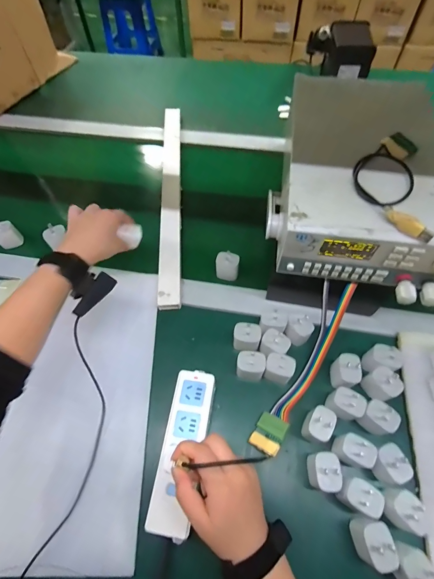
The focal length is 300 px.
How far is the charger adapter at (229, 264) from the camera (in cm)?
55.4
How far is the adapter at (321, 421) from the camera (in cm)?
40.7
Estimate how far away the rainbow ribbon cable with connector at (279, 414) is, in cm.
43.9
